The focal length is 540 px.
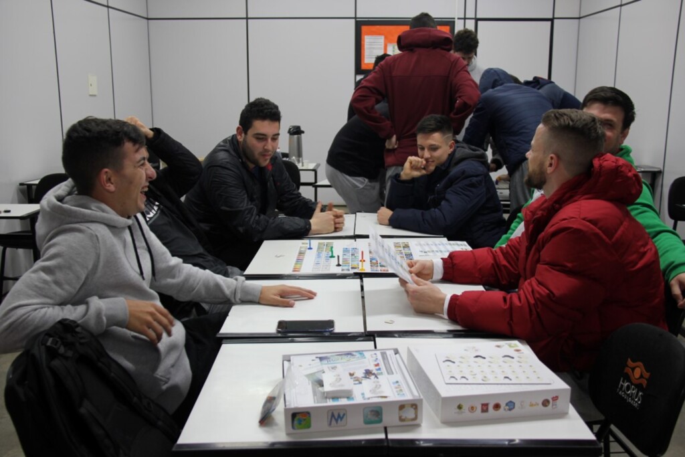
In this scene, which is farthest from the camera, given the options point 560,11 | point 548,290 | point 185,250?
point 560,11

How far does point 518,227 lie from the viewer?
223 centimetres

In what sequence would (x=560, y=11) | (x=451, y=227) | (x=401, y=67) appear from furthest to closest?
(x=560, y=11), (x=401, y=67), (x=451, y=227)

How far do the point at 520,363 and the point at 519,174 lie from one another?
2.36 meters

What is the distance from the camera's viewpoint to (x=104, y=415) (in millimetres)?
1058

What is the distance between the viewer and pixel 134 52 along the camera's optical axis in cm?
586

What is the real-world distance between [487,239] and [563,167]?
3.80 ft

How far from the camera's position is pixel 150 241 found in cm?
162

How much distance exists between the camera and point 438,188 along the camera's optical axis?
109 inches

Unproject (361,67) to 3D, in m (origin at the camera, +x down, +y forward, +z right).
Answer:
(-1.88, 6.31, 0.22)

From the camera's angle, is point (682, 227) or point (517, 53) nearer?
point (682, 227)

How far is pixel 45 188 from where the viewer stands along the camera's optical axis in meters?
3.63

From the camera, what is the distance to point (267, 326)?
1.51m

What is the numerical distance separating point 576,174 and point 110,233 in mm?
1273

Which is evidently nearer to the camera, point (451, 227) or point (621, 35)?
point (451, 227)

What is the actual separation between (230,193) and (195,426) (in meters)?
1.64

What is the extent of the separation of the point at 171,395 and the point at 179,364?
84 mm

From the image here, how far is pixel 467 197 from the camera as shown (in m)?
2.64

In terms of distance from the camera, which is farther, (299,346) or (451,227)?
(451,227)

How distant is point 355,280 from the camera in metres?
1.89

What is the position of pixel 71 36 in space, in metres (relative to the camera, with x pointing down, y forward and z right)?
(-1.58, 4.44, -2.23)

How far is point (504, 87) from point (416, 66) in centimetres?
65

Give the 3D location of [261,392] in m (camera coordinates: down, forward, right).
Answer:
(0.35, 1.16, -0.17)
